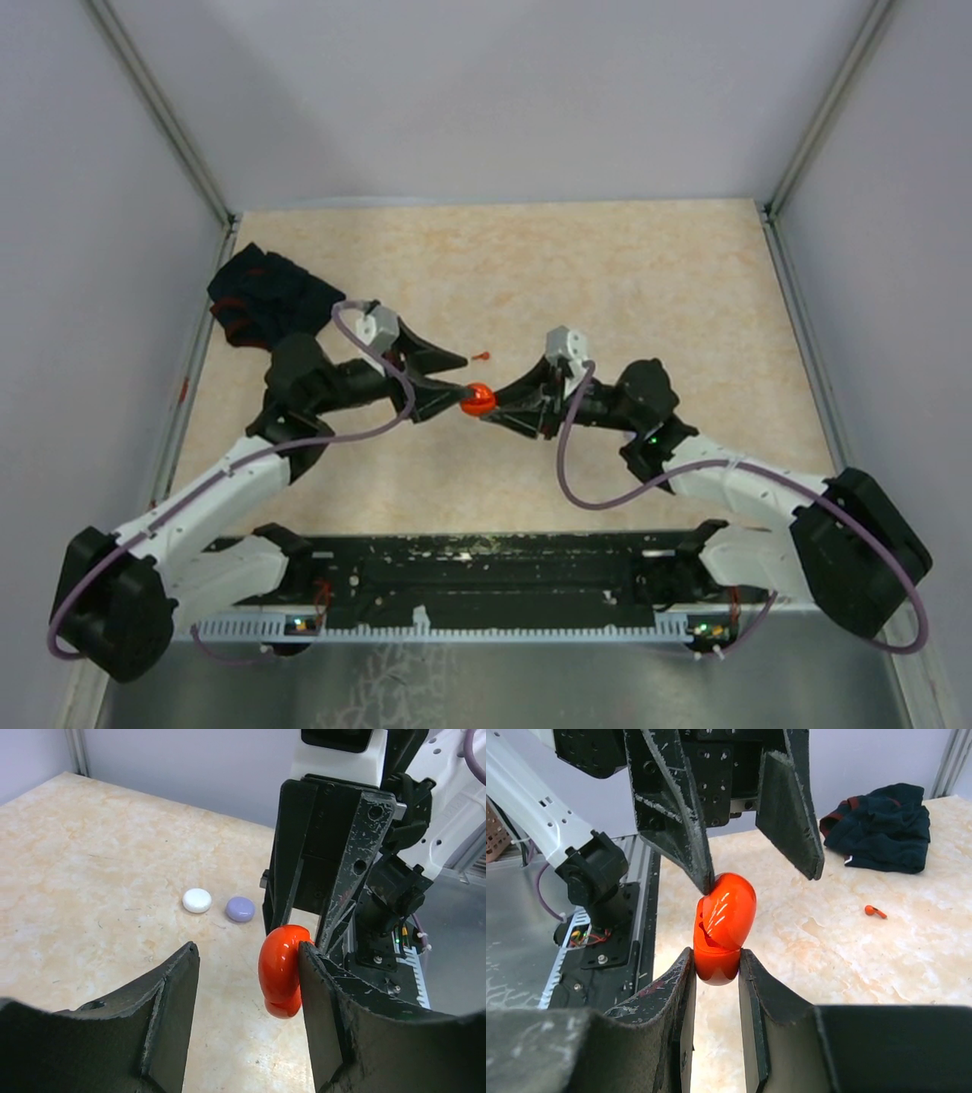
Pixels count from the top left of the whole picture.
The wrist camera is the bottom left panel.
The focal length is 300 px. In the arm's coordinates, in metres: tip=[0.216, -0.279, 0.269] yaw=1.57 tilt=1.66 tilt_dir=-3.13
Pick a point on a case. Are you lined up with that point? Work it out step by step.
Case: at (282, 970)
Where the gripper would land, going straight down: (222, 1090)
Error right in the picture ≈ 0.017 m
Error up in the picture ≈ -0.009 m, ignoring height (the point only appears above the landing spot because of the viewpoint)
Picture right, in the arm's axes = (cos(yaw), sin(yaw)) = (cos(1.57), sin(1.57)) = (0.001, 1.000)
Picture up, in the arm's axes = (-sin(yaw), cos(yaw)) = (-1.000, 0.001)
Move = error right × picture right + error up × picture up = 0.017 × (0.001, 1.000) + (-0.009) × (-1.000, 0.001) = (0.009, 0.017) m
Target = tip + move = (0.216, -0.279) + (0.009, 0.017) = (0.225, -0.262) m
Distance to move = √(0.009² + 0.017²) = 0.019 m
Lined up (within 0.02 m)? 0.019 < 0.02, so yes
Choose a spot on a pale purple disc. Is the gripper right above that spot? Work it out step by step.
Pale purple disc: at (240, 909)
Where the gripper would land, going straight down: (222, 1090)
Error right in the picture ≈ 0.010 m
Error up in the picture ≈ 0.265 m
Picture right, in the arm's axes = (cos(yaw), sin(yaw)) = (cos(1.57), sin(1.57)) = (0.001, 1.000)
Picture up, in the arm's axes = (-sin(yaw), cos(yaw)) = (-1.000, 0.001)
Move = error right × picture right + error up × picture up = 0.010 × (0.001, 1.000) + 0.265 × (-1.000, 0.001) = (-0.265, 0.010) m
Target = tip + move = (0.216, -0.279) + (-0.265, 0.010) = (-0.049, -0.269) m
Distance to move = √((-0.265)² + 0.010²) = 0.265 m
Lined up (within 0.02 m)? 0.265 ≥ 0.02, so no
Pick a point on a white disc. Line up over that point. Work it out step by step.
White disc: at (197, 900)
Where the gripper would land, going straight down: (222, 1090)
Error right in the picture ≈ -0.063 m
Error up in the picture ≈ 0.271 m
Picture right, in the arm's axes = (cos(yaw), sin(yaw)) = (cos(1.57), sin(1.57)) = (0.001, 1.000)
Picture up, in the arm's axes = (-sin(yaw), cos(yaw)) = (-1.000, 0.001)
Move = error right × picture right + error up × picture up = -0.063 × (0.001, 1.000) + 0.271 × (-1.000, 0.001) = (-0.271, -0.063) m
Target = tip + move = (0.216, -0.279) + (-0.271, -0.063) = (-0.055, -0.342) m
Distance to move = √((-0.271)² + (-0.063)²) = 0.278 m
Lined up to begin with (within 0.02 m)? 0.278 ≥ 0.02, so no
